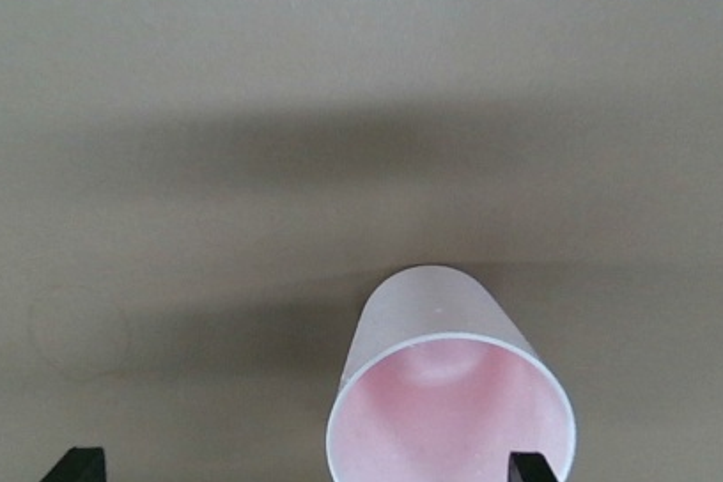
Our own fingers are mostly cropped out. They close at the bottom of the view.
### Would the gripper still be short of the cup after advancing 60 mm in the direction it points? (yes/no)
Yes

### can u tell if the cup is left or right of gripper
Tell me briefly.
Right, no doubt.

